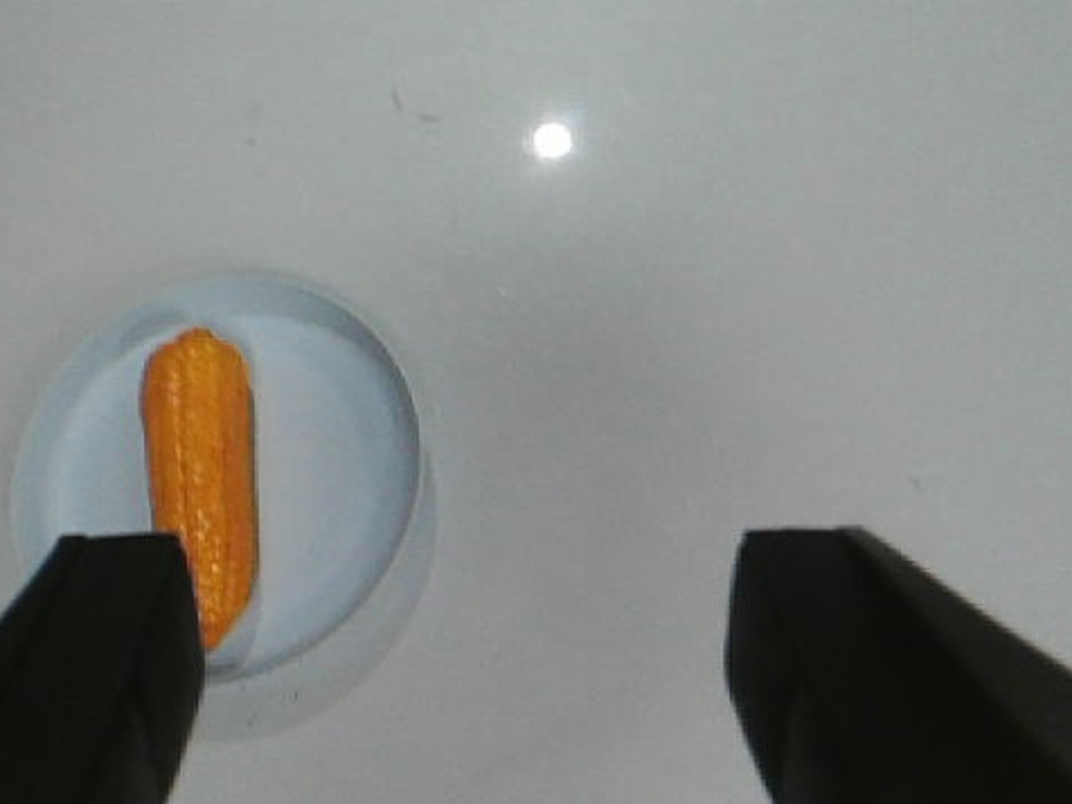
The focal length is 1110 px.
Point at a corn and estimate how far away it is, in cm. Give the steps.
Pixel: (197, 402)
Opposite edges: (188, 332), (222, 641)
Size in pixels = sqrt((222 - 188)**2 + (641 - 332)**2) = 311 px
Physical size ~ 13.0 cm
Distance = focal length * physical size / size in pixels = 1110 * 13.0 / 311 = 46.4 cm
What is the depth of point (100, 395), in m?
0.520
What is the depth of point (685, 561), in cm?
45.9
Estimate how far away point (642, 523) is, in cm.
46.7
